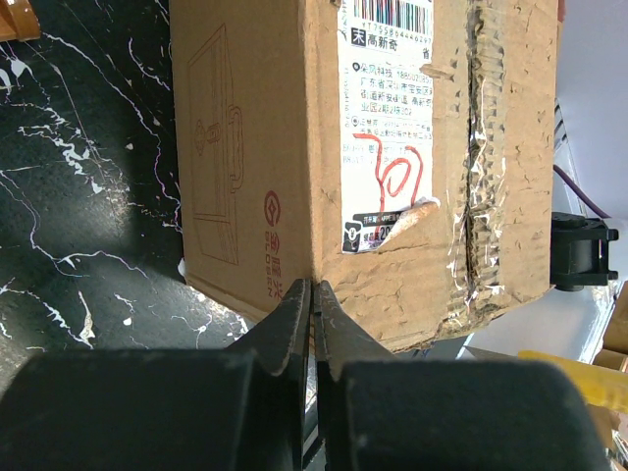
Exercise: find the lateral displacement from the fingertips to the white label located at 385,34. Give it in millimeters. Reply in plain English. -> Laterally, the white label lies away from the gripper tips by 29 mm right.
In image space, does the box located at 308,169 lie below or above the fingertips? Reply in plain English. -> In the frame, the box located at 308,169 is above the fingertips.
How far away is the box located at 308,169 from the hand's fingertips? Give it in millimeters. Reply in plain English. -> The distance separating the box located at 308,169 from the fingertips is 46 mm.
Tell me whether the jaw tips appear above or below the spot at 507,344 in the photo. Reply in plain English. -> The jaw tips appear above the spot at 507,344 in the photo.
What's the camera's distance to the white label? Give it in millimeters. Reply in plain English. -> The picture puts the white label at a depth of 151 mm.
